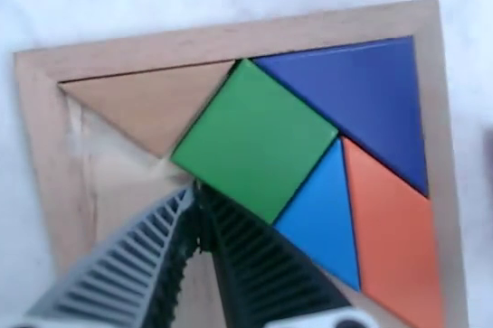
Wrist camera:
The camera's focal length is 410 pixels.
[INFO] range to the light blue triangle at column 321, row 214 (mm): 121
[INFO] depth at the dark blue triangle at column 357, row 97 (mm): 119
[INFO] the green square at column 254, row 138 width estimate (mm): 35
